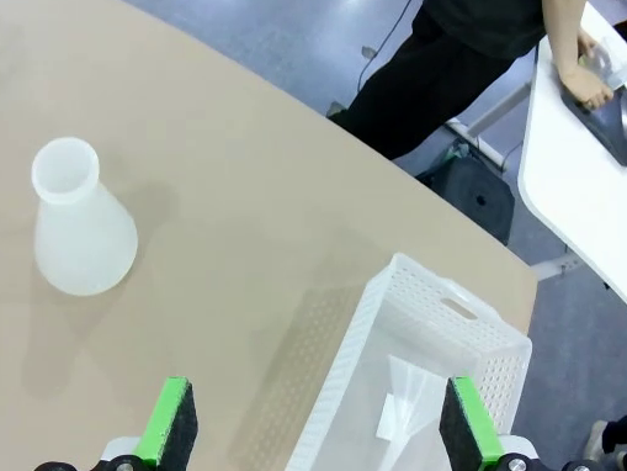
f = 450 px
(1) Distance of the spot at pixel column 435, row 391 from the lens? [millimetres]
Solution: 493 mm
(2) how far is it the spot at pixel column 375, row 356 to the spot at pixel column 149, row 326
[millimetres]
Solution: 245 mm
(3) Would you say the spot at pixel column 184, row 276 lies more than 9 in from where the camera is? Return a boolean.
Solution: true
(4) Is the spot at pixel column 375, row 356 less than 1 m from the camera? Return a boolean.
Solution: true
